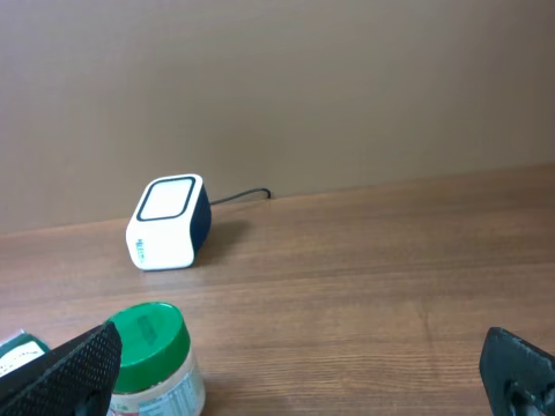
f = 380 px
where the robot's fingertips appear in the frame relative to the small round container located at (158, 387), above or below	above
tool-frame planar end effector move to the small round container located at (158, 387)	9.2 cm to the left, 13.5 cm down
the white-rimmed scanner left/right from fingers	16.9 cm to the left
